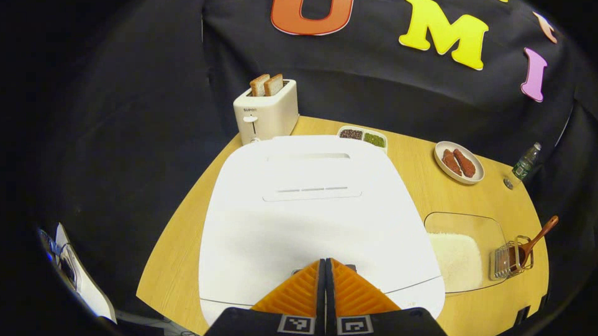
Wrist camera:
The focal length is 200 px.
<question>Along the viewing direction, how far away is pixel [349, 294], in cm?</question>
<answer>~8.9 cm</answer>
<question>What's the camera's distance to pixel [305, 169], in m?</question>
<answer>~0.233 m</answer>
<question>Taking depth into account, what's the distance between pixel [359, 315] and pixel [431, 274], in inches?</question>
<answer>~4.3 in</answer>
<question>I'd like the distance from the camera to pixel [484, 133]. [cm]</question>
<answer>~53.2 cm</answer>
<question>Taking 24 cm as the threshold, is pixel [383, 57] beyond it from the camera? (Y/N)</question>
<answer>Y</answer>
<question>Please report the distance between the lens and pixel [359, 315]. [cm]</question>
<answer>~6.2 cm</answer>
